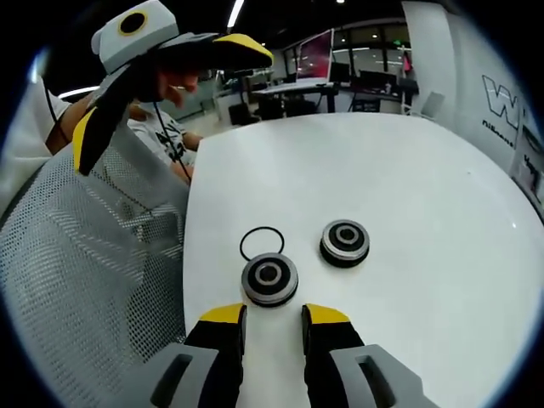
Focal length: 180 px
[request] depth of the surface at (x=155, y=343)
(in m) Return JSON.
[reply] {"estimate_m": 0.103}
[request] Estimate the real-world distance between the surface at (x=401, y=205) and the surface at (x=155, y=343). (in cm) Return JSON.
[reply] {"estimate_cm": 30.6}
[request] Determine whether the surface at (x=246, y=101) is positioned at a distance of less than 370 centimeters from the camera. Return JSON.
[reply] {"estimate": true}
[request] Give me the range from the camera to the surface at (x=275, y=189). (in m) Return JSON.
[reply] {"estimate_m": 0.232}
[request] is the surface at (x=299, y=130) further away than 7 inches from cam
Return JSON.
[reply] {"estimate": true}
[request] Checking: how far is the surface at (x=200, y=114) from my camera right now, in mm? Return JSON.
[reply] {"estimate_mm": 3283}
